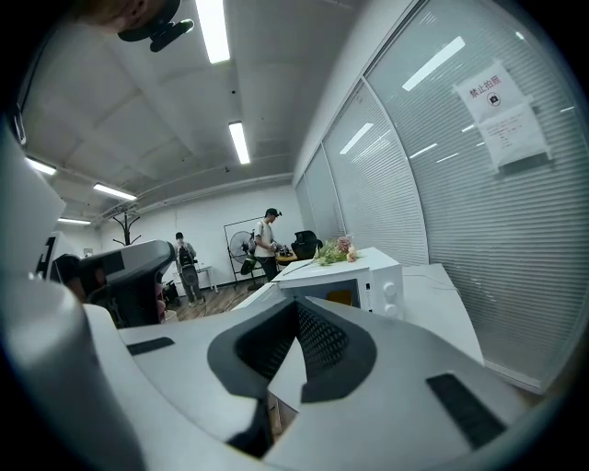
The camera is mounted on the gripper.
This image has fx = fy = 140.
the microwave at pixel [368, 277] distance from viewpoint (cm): 44
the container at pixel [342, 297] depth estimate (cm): 62
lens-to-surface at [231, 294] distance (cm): 363
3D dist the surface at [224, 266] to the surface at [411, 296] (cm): 501
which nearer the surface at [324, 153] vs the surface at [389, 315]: surface at [389, 315]
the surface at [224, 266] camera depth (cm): 444
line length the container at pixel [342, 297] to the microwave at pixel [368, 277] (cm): 24
